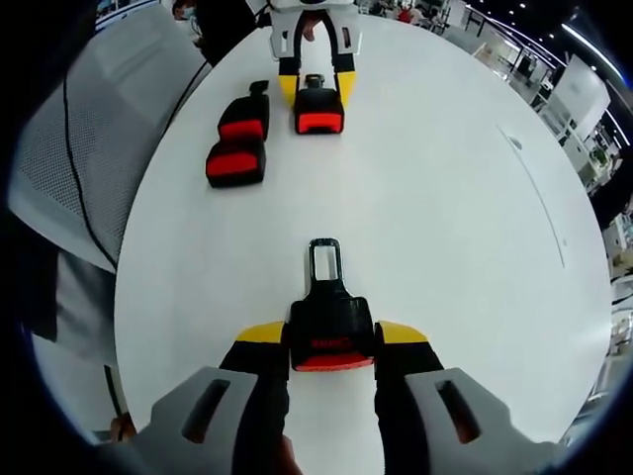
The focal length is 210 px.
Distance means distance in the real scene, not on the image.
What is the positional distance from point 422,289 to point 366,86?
0.31 metres

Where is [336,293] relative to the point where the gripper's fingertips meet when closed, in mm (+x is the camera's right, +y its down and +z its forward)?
(5, -25, 11)

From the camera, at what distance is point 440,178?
0.648 feet

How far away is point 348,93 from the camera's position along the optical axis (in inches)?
7.88

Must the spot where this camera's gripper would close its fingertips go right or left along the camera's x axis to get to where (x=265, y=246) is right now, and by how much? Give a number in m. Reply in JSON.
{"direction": "left", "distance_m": 0.048}

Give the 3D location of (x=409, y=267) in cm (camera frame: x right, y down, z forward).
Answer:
(6.9, 2.3, 15.6)

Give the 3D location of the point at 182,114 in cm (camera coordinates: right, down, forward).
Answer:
(-22.2, -19.6, 23.5)

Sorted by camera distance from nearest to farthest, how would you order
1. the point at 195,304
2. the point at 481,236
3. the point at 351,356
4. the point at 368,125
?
the point at 351,356 → the point at 195,304 → the point at 481,236 → the point at 368,125

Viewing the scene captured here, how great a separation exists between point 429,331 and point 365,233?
9.4 cm

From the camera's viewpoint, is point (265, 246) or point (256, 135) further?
point (256, 135)

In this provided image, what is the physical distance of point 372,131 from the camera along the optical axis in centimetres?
21.9

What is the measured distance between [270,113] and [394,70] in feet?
0.96

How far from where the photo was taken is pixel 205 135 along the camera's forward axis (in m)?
0.21

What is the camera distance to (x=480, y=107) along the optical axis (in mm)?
303

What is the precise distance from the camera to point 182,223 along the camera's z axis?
0.16 meters

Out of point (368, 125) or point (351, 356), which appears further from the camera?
point (368, 125)

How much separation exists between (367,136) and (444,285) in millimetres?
174

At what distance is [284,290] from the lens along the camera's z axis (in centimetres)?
14.4

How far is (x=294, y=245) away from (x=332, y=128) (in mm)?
132

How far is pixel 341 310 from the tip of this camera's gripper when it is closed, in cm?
1.9

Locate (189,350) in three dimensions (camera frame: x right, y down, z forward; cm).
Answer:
(-10.1, 8.5, 11.9)

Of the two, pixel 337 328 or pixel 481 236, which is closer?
pixel 337 328

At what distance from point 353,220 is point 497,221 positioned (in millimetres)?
177

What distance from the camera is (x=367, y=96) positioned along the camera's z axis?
10.07 inches

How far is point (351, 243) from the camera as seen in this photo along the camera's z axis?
6.36 inches

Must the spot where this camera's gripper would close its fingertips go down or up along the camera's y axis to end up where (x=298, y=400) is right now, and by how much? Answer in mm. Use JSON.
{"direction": "down", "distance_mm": 50}

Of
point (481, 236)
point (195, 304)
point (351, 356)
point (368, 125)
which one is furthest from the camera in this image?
point (368, 125)
